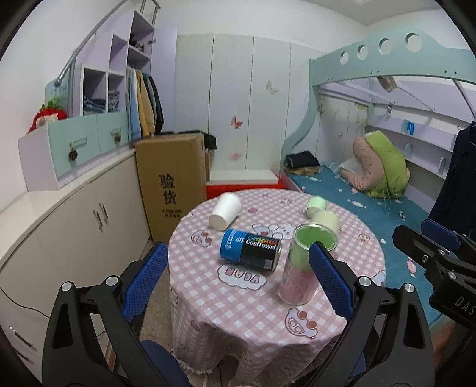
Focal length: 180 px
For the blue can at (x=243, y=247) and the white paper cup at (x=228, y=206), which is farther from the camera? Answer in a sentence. Of the blue can at (x=243, y=247) and the white paper cup at (x=228, y=206), the camera is farther from the white paper cup.
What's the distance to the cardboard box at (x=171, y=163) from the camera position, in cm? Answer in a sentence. The cardboard box at (x=171, y=163) is at a depth of 109.6cm.
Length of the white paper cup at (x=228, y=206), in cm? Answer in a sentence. The length of the white paper cup at (x=228, y=206) is about 10.7cm.
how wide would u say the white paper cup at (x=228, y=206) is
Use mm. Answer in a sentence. The width across the white paper cup at (x=228, y=206) works out to 59mm.
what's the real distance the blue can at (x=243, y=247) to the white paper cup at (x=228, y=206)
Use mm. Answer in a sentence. Measured in 3D, the distance from the blue can at (x=243, y=247) to the white paper cup at (x=228, y=206) is 162mm.
